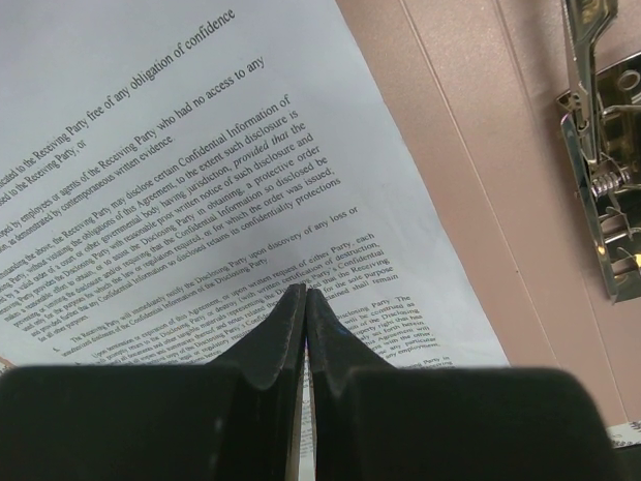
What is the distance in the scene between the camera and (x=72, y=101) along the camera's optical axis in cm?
12.1

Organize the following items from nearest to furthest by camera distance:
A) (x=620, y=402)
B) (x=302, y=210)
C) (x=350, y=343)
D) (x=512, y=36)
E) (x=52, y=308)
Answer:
(x=350, y=343), (x=512, y=36), (x=302, y=210), (x=52, y=308), (x=620, y=402)

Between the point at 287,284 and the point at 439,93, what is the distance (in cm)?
9.0

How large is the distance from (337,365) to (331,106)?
7.8 cm

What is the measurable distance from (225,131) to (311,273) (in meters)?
0.064

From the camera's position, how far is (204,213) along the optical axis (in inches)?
5.71

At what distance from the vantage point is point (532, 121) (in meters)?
0.125

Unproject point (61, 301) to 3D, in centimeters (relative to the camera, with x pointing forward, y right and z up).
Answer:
(17.2, -11.3, -2.7)

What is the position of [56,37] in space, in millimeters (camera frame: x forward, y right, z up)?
(111, -74, 57)

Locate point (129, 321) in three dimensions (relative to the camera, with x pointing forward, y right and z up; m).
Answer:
(0.179, -0.086, -0.036)

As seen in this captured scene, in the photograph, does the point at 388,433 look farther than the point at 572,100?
No

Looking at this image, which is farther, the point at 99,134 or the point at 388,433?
the point at 99,134

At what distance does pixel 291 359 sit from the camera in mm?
81

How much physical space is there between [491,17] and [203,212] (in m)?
0.107

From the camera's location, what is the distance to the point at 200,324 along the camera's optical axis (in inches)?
7.09

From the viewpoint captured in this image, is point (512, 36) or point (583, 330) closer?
point (512, 36)

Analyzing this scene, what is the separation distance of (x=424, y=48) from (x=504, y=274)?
0.306 feet

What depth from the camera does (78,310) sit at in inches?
6.92

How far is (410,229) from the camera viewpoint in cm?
14.8

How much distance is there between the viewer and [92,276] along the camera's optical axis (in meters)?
0.163

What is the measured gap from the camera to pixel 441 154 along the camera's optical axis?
0.131 meters

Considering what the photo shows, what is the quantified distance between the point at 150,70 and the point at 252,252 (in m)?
0.071

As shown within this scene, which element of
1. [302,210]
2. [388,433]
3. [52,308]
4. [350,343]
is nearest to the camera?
[388,433]
